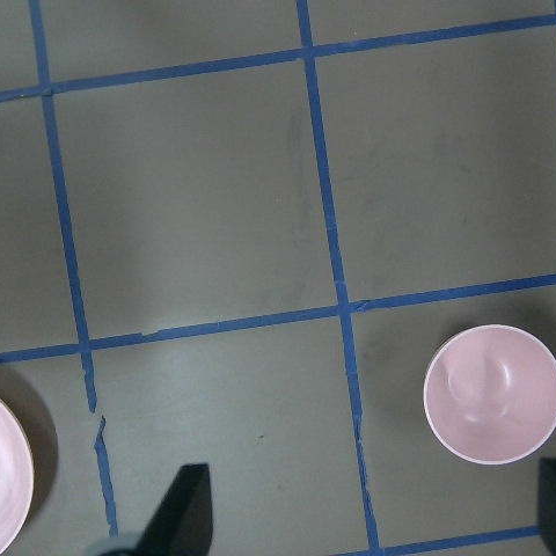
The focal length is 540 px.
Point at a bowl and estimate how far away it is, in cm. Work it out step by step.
Position in the image: (495, 381)
Edge pixels: (493, 324), (493, 463)
Span in pixels = 463 - 324 = 139 px
True span ≈ 12.1 cm
Distance from the camera = focal length × true span / span in pixels = 540 × 12.1 / 139 = 47.0 cm
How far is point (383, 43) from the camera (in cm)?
49.0
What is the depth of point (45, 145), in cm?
49.0
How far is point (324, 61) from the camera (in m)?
0.49
